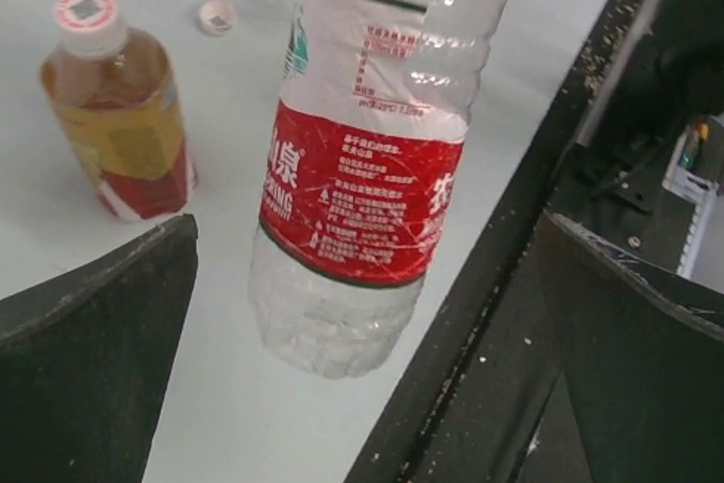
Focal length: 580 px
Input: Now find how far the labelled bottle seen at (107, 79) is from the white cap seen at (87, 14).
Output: 3.5 cm
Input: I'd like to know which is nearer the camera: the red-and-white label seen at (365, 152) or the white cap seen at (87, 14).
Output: the red-and-white label
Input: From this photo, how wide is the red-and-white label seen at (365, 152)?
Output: 5.7 cm
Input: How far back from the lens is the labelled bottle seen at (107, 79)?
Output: 29.3 cm
